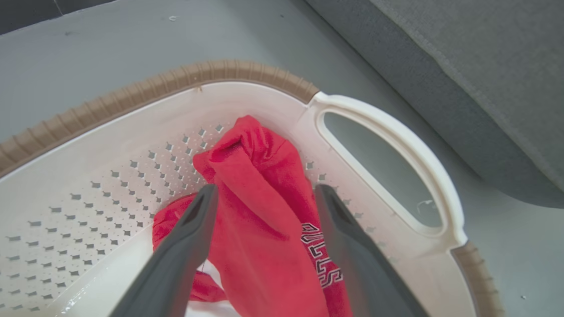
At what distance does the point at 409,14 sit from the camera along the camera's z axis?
240 millimetres

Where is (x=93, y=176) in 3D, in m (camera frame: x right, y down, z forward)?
(-0.114, 0.011, 0.140)

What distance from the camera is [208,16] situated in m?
0.379

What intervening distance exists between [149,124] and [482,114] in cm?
29.1

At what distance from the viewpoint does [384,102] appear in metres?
0.377

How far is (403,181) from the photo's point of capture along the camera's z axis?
1.044 ft

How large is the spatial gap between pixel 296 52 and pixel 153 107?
317mm

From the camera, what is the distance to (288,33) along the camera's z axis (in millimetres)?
406

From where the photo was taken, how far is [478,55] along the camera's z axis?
0.216 metres

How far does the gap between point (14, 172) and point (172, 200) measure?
12.8 centimetres

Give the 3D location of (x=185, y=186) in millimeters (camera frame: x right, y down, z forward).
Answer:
(-88, 26, 220)

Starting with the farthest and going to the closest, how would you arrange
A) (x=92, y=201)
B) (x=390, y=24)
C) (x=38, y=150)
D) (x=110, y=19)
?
(x=110, y=19), (x=390, y=24), (x=92, y=201), (x=38, y=150)

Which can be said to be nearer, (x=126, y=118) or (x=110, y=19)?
(x=126, y=118)

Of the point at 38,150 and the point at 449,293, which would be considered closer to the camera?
the point at 38,150

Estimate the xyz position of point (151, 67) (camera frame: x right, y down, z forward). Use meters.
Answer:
(-0.176, -0.123, 0.318)

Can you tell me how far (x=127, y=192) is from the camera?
0.174m

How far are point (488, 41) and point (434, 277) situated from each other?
20.3cm

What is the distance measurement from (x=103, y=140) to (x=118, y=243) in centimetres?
13.7

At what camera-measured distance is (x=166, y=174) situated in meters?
0.190

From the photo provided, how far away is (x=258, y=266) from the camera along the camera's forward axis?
141 mm

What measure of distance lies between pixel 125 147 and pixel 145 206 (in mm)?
83

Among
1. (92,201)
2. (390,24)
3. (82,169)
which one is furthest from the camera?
(390,24)

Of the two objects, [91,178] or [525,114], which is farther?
[525,114]
